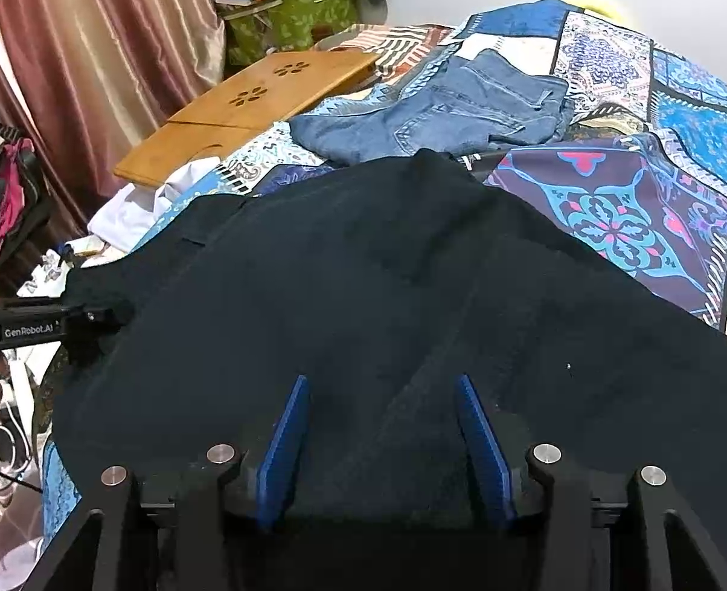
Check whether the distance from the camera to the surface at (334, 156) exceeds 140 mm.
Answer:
Yes.
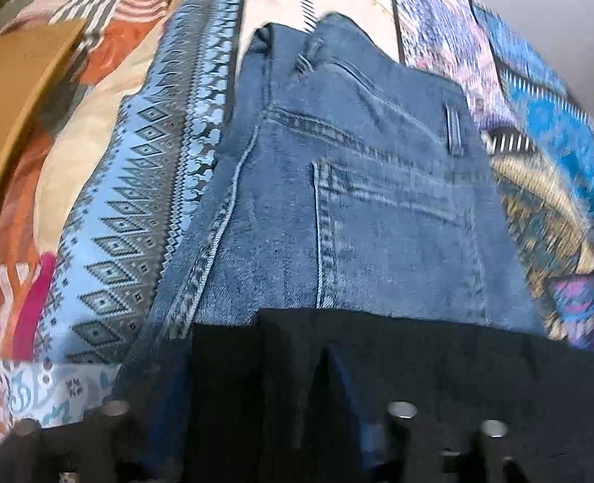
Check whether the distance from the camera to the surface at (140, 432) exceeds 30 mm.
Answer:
Yes.
